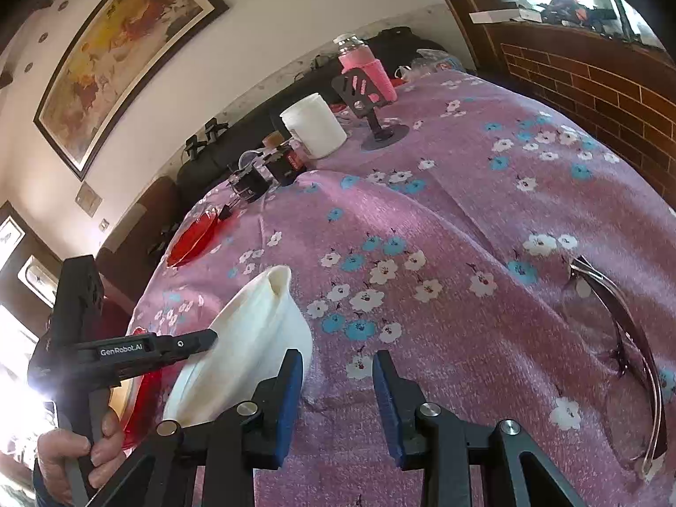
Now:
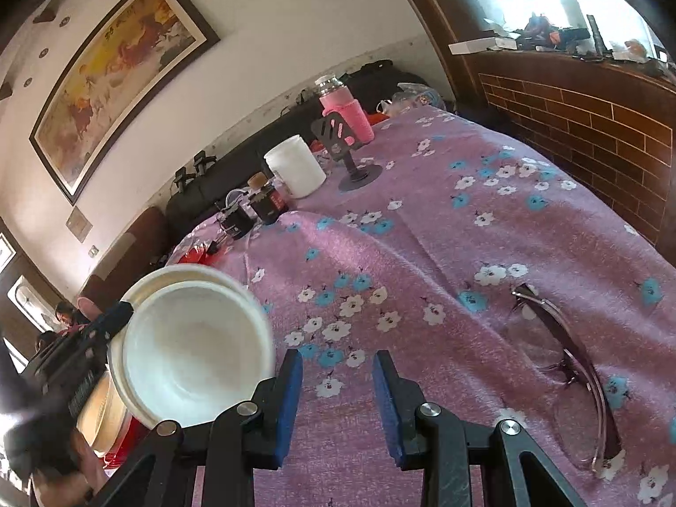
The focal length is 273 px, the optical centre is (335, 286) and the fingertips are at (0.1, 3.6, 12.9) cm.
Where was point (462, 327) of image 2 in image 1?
[516, 301]
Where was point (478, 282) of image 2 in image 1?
[528, 251]
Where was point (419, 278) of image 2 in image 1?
[464, 242]
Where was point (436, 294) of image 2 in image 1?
[486, 261]
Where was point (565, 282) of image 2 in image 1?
[615, 260]
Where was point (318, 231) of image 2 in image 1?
[342, 190]
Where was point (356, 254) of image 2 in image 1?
[387, 215]
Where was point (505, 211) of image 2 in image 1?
[549, 177]
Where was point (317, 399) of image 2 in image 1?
[347, 380]
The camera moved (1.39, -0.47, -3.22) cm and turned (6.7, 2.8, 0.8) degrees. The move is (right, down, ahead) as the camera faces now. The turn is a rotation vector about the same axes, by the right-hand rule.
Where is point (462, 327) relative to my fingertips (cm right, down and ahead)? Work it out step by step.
In image 1: (516, 301)
Lens distortion: too large to triangulate
Depth ≈ 17.7 cm
Right of the camera ≈ 9.1 cm
Down from the camera ≈ 2.9 cm
From the fingertips = (right, down, depth) − fingertips = (9.1, 2.9, 17.7) − (0.1, 3.6, 12.9) = (9.0, -0.7, 4.8) cm
If I closed now, would that point be between the fingertips? no
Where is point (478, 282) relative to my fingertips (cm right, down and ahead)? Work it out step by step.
In image 1: (528, 251)
Lens distortion: too large to triangulate
Depth ≈ 20.3 cm
Right of the camera ≈ 11.9 cm
Down from the camera ≈ -0.3 cm
From the fingertips = (right, down, depth) − fingertips = (11.9, -0.3, 20.3) − (0.1, 3.6, 12.9) = (11.8, -3.9, 7.4) cm
If I closed now, would that point be between the fingertips? no
